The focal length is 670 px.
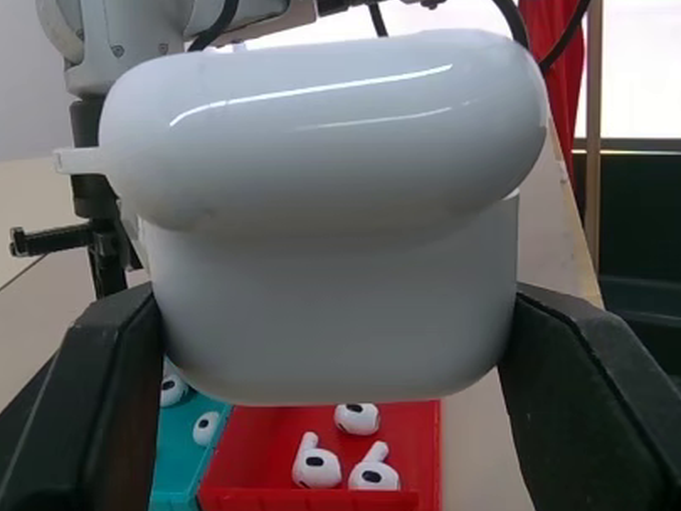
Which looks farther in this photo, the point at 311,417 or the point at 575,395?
the point at 311,417

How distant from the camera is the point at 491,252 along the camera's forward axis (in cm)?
8.6

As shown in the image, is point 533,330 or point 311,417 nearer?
point 533,330

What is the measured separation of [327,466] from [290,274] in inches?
6.22

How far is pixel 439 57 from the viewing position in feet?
0.25

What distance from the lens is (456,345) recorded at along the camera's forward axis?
0.297ft

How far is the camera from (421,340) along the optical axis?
0.298 feet

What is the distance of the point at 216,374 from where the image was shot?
92 millimetres

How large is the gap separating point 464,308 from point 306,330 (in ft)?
0.07

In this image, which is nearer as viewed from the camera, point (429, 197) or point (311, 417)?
point (429, 197)

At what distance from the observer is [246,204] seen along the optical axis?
76 mm

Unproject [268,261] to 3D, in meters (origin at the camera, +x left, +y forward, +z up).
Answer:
(0.009, 0.086, -0.001)

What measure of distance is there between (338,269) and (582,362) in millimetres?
30

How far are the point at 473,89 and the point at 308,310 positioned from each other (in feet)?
0.11

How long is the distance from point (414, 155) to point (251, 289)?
0.03 meters

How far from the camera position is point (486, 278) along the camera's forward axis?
0.286ft

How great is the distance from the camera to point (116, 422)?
67 mm

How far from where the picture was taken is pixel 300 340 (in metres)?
0.09

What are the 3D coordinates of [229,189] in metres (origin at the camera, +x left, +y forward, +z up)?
(0.013, 0.075, 0.007)

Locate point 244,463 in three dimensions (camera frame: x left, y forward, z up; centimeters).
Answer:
(3.4, 23.2, -7.4)
